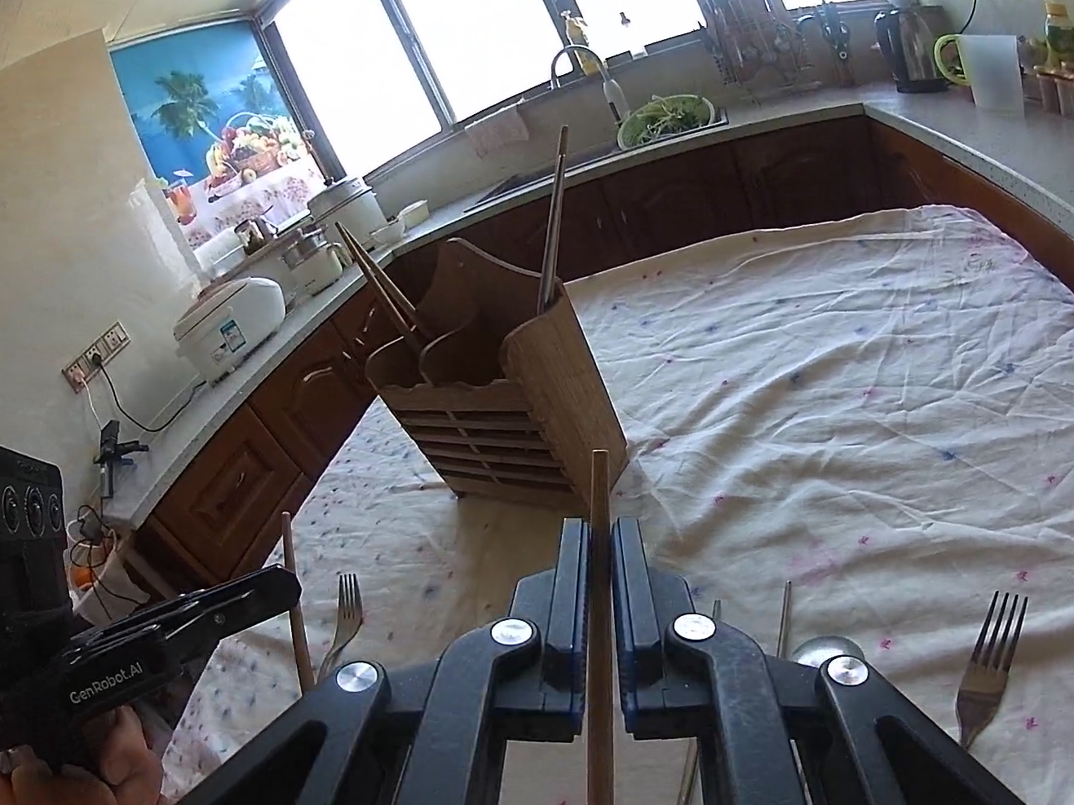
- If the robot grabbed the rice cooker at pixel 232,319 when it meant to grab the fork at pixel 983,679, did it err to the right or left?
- left
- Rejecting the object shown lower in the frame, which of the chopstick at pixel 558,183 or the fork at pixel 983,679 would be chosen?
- the chopstick
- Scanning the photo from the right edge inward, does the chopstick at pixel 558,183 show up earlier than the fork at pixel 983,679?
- no
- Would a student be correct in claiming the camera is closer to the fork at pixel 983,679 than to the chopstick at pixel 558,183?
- yes
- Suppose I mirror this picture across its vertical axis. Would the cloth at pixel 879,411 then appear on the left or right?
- left
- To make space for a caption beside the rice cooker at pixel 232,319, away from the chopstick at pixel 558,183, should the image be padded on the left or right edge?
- left
